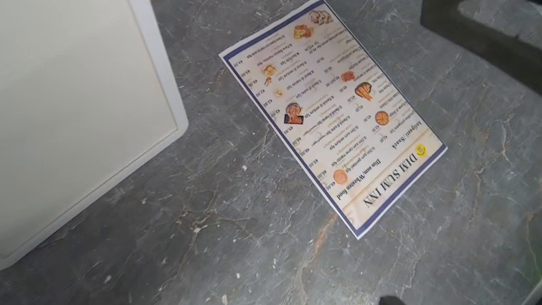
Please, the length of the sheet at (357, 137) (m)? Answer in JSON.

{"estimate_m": 0.209}

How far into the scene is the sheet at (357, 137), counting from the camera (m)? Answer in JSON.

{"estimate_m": 0.290}

